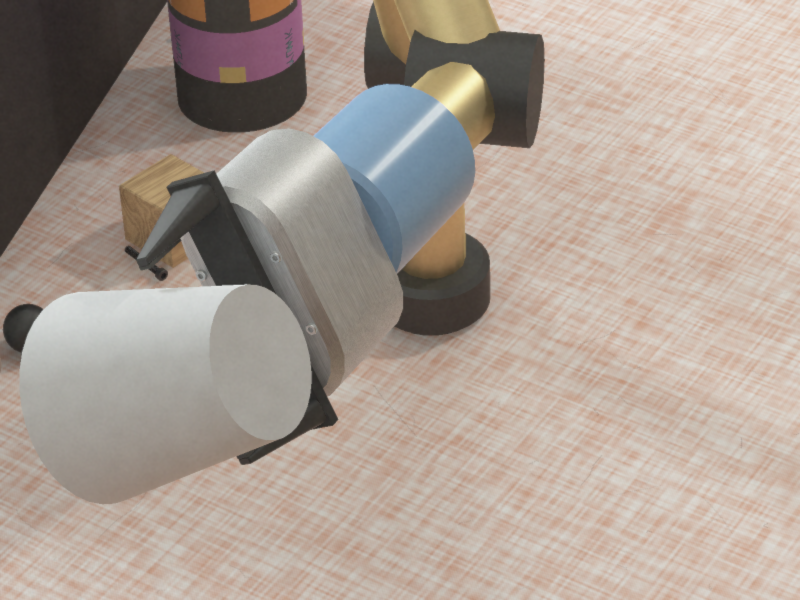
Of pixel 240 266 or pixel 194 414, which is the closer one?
pixel 194 414

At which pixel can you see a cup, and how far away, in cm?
(159, 384), 98.2 cm

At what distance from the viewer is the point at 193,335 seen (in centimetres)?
97.8

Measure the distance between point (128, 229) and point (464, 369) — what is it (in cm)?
24.5

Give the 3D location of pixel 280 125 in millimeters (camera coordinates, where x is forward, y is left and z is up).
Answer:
(1729, 80, 116)

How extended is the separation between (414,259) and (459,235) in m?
0.030

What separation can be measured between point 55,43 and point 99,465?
69.9cm

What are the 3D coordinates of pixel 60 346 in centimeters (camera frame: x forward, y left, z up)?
(100.9, 13.2, -1.8)

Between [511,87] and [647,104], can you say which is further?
[647,104]

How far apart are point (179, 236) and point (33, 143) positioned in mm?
644

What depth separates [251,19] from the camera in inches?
65.77

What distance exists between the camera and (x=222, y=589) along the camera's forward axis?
4.580 ft

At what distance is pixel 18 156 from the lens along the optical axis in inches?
64.21

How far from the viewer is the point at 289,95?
172.5 centimetres

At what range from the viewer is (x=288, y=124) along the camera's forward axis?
173.0 cm

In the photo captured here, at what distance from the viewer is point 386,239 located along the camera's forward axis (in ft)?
3.626

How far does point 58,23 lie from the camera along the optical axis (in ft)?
5.449

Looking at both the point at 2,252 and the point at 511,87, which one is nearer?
the point at 511,87
